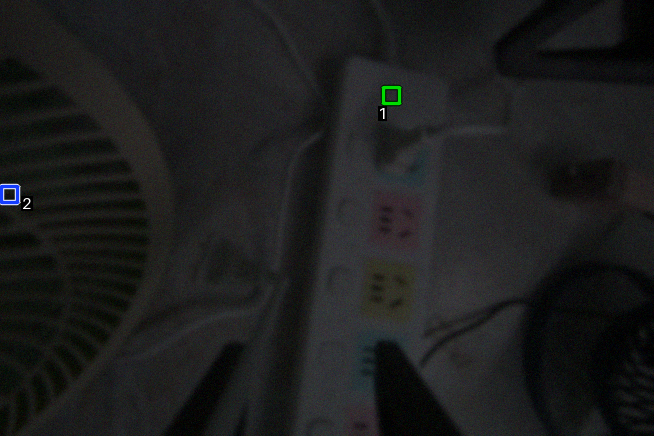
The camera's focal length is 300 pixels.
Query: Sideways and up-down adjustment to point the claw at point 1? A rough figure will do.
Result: right: 55 millimeters, up: 49 millimeters
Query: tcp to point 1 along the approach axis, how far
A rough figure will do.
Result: approx. 145 millimeters
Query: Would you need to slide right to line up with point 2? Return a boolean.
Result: false
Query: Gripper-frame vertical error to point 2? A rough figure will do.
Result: up: 44 millimeters
